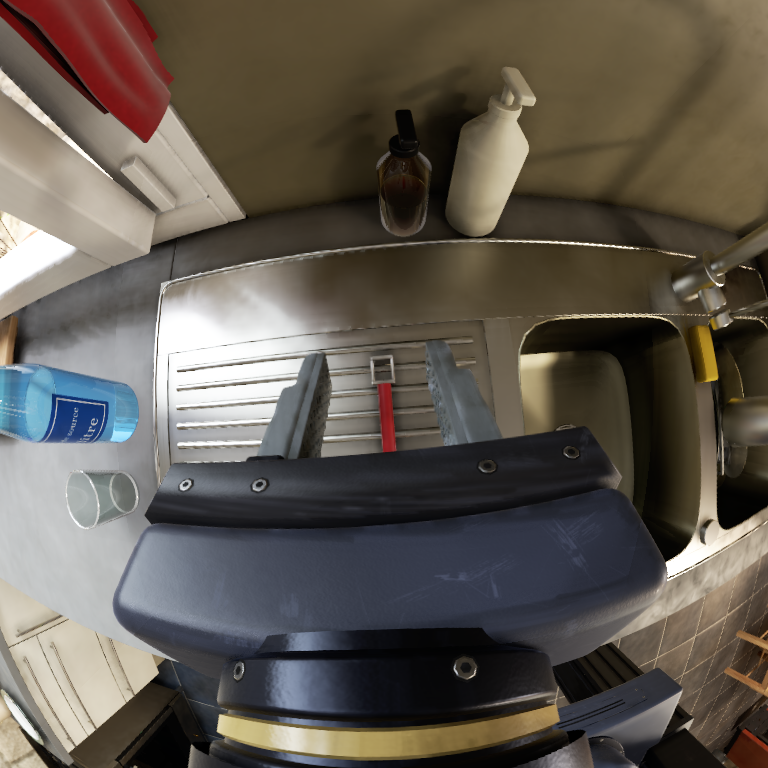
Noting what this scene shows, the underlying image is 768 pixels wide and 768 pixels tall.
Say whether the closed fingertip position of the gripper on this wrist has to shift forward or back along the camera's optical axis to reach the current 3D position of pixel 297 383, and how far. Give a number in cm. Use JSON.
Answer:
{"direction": "back", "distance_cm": 2.9}

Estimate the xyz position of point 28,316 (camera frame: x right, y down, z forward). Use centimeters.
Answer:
(-70.4, -13.4, 40.7)

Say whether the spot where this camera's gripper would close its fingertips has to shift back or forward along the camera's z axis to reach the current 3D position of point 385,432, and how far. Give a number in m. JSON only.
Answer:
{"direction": "forward", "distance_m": 0.179}

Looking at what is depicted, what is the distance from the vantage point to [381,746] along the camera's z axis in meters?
0.02

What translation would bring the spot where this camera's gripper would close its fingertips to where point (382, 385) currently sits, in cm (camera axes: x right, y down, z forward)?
(0.2, 1.1, 18.5)

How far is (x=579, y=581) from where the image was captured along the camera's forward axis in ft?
0.14

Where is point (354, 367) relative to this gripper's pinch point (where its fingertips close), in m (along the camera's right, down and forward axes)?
(-0.028, -0.008, 0.200)

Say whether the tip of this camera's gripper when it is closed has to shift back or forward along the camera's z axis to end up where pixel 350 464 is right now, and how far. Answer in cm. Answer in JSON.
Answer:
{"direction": "back", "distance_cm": 8.8}

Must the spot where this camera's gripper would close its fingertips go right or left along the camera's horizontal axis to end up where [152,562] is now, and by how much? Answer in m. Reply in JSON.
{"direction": "left", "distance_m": 0.044}

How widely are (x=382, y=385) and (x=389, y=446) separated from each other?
2.44 inches

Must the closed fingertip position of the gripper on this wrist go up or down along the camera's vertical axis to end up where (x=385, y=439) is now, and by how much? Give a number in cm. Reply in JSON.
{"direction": "down", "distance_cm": 6.5}

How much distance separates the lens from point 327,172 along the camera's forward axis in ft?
1.11

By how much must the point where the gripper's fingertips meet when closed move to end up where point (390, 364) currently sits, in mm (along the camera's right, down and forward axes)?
(10, -12, 199)

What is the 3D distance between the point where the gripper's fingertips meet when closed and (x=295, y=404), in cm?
5.4

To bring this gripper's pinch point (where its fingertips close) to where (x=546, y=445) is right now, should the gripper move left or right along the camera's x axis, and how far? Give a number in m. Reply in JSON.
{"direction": "right", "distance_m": 0.041}

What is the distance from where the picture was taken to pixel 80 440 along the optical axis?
276 millimetres

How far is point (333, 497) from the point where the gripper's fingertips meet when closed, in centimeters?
10.2

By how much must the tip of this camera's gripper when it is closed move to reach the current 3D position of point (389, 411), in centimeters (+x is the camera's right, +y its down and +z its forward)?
(0.9, 3.7, 18.2)
